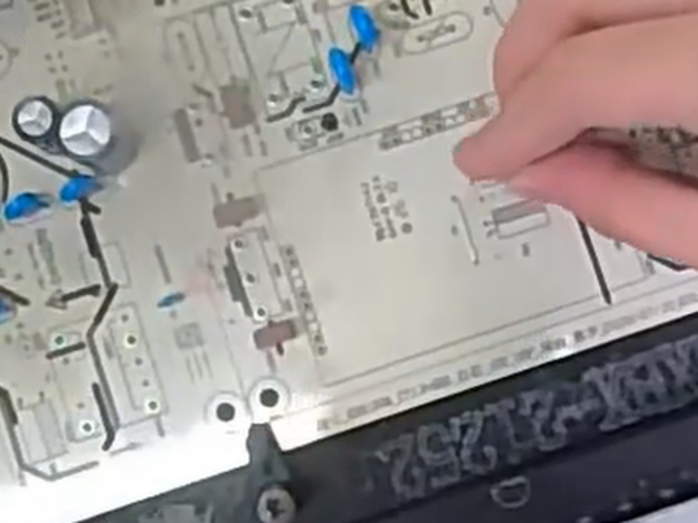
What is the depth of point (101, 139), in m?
0.237
